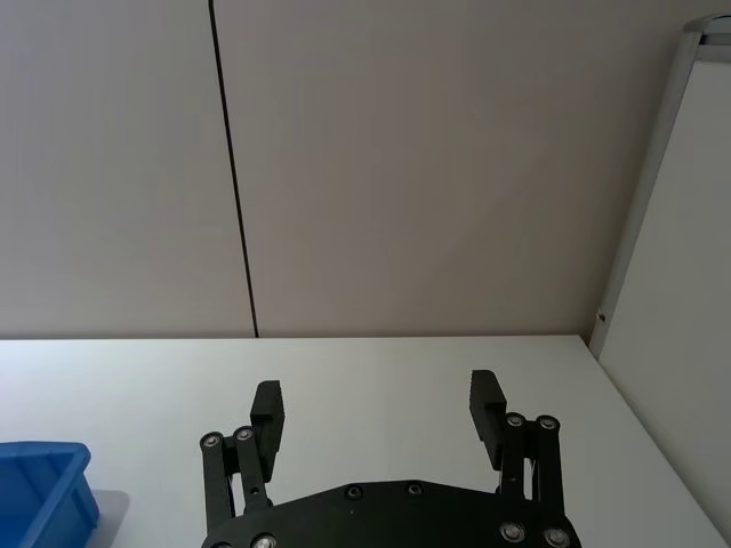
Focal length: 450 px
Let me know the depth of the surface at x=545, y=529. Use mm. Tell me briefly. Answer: Depth: 103 mm.
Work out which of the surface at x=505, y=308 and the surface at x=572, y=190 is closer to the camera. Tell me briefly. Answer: Pretty sure it's the surface at x=572, y=190.
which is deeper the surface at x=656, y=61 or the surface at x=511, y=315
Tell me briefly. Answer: The farther one is the surface at x=511, y=315.
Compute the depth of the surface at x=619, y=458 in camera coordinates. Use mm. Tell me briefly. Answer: Looks like 430 mm.
